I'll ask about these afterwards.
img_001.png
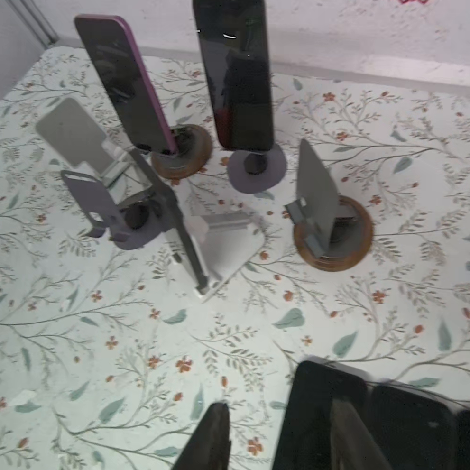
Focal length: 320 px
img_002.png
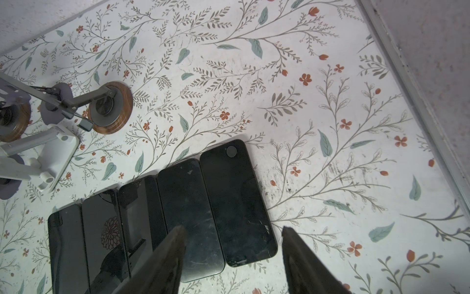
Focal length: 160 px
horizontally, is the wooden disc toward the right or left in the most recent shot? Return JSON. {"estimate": "left"}
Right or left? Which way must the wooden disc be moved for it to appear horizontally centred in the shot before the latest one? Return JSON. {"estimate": "left"}
